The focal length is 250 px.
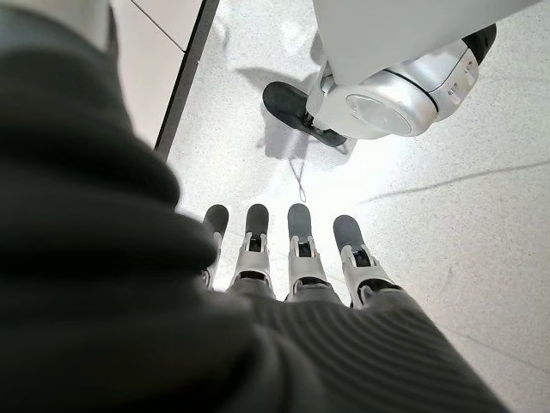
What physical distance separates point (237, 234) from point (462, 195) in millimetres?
446

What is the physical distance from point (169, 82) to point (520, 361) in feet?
2.756

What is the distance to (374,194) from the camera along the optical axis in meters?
0.514

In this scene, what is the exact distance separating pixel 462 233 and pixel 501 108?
0.767 feet

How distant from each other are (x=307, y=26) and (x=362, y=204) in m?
0.370

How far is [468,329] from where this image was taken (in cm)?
49.4

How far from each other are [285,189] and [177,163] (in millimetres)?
249

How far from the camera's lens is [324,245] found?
21.32 inches

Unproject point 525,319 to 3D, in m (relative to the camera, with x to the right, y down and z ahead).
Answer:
(0.513, 0.208, 0.469)

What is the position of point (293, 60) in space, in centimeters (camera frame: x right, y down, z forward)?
(8.1, -30.0, 51.7)

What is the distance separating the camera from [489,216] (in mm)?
471

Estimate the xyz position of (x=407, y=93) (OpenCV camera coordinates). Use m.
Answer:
(0.122, -0.091, 0.202)

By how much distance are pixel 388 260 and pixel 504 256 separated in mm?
200

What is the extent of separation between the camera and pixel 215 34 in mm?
535

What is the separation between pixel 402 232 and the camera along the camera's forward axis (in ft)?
1.668

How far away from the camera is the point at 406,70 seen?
0.645 feet

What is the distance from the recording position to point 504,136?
454 mm

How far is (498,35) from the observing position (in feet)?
1.453
